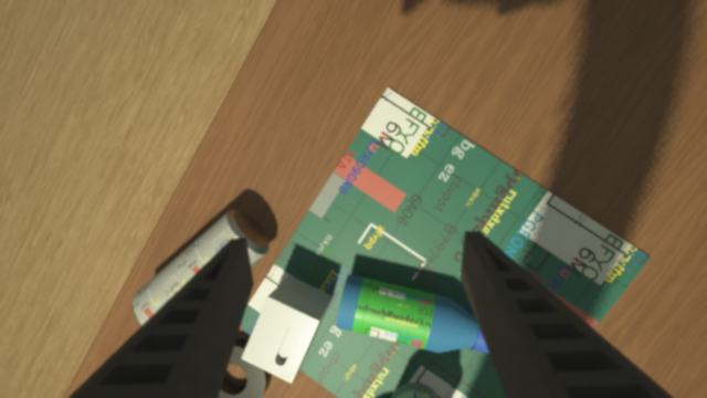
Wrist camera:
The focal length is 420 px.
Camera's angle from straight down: 9 degrees
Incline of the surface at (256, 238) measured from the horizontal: 89 degrees
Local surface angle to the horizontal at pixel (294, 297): 90 degrees
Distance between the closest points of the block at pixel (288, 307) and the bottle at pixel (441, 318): 1.2 cm
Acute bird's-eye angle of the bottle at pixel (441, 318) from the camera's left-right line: 11 degrees
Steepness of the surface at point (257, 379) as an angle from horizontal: 0 degrees
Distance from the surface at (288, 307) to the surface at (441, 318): 12.9 cm
